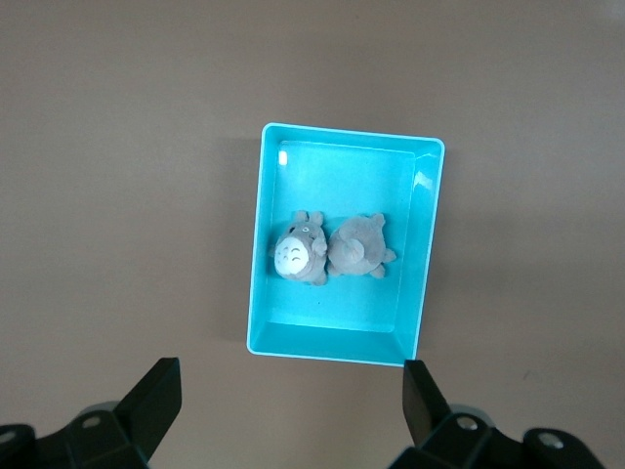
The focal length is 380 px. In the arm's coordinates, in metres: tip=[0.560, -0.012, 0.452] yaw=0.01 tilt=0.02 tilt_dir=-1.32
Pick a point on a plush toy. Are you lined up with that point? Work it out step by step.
Plush toy: pixel (356, 251)
Spot straight below the gripper: (307, 253)
Error right in the picture ≈ 0.068 m
Error up in the picture ≈ 0.005 m
Picture right, in the arm's axes = (cos(yaw), sin(yaw)) = (cos(0.01), sin(0.01)) = (1.000, 0.010)
Picture up, in the arm's axes = (-sin(yaw), cos(yaw)) = (-0.010, 1.000)
Move = error right × picture right + error up × picture up = 0.068 × (1.000, 0.010) + 0.005 × (-0.010, 1.000) = (0.068, 0.006) m
New position = tip + move = (0.560, -0.012) + (0.068, 0.006) = (0.628, -0.006) m
Length of the move = √(0.068² + 0.006²) = 0.068 m
Lined up (within 0.02 m)? 0.068 ≥ 0.02, so no
